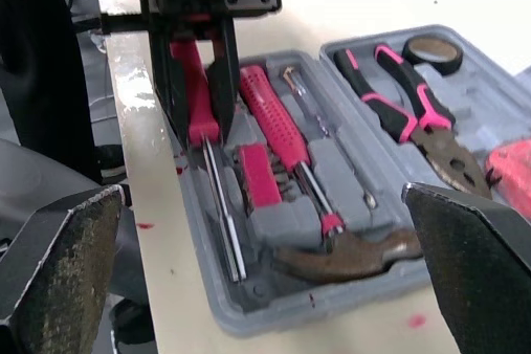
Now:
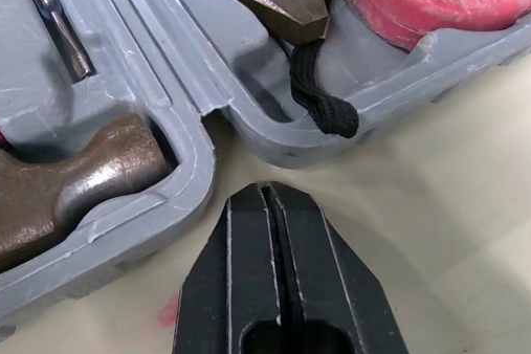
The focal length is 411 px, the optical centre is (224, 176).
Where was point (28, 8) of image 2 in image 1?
[351, 173]
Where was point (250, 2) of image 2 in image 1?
[453, 186]
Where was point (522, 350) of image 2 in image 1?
out of view
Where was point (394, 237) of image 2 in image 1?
hidden
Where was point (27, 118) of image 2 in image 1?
[359, 221]
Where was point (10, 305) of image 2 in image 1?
[374, 292]
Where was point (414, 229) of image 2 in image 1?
out of view
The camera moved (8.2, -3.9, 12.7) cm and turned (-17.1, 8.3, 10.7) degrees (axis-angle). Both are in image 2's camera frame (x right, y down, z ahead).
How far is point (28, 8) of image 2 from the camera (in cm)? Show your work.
Match in image 1: (351, 173)
Lens distortion: small
With the camera's turn undone = (351, 173) rotated by (17.1, -8.3, -10.7) degrees = (279, 30)
Shift in x = 279 - 28 = 251 px
Pixels from centre = 279 - 224 = 55 px
Depth = (focal length · move right - pixels from centre · move ahead) / shift = (411 · 8.2 - 55 · 12.7) / 251 = (3370.2 - 698.5) / 251 = 2671.7 / 251 = 10.6 cm
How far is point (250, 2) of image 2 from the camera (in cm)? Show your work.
Match in image 1: (453, 186)
Lens distortion: small
With the camera's turn undone = (453, 186) rotated by (17.1, -8.3, -10.7) degrees = (376, 27)
Shift in x = 376 - 250 = 126 px
Pixels from centre = 376 - 224 = 152 px
Depth = (focal length · move right - pixels from centre · move ahead) / shift = (411 · 8.2 - 152 · 12.7) / 126 = (3370.2 - 1930.4) / 126 = 1439.8 / 126 = 11.4 cm
